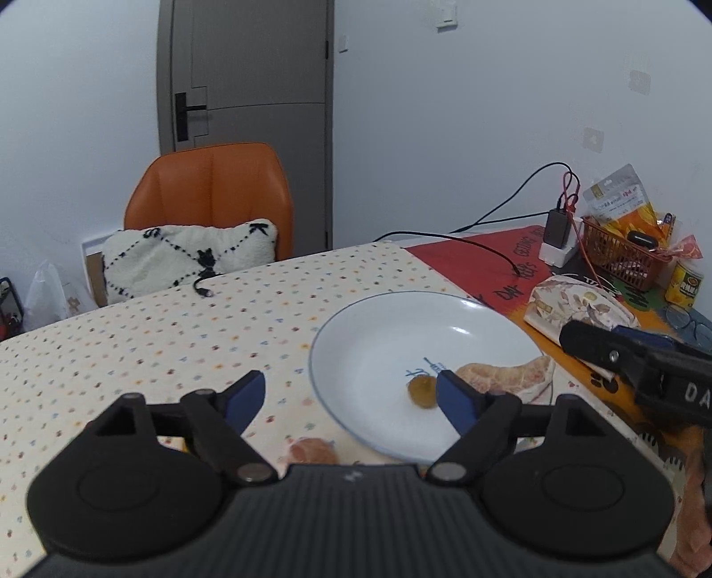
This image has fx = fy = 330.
In this image, the depth of pixel (161, 145) is roughly 125.0 cm.
In this image, the depth of the worktop near (178, 329) is roughly 35.7 cm.
In this image, the depth of the orange chair near (209, 191) is roughly 82.8 cm.
In this image, the depth of the white plate near (378, 320) is roughly 33.8 cm.
In this image, the depth of pixel (457, 98) is roughly 89.7 cm.
In this image, the depth of the small brown round fruit near (421, 391) is roughly 25.9 cm.
Pixel (153, 50) is at a depth of 99.3 cm.
The image puts pixel (598, 228) at a depth of 51.5 cm.
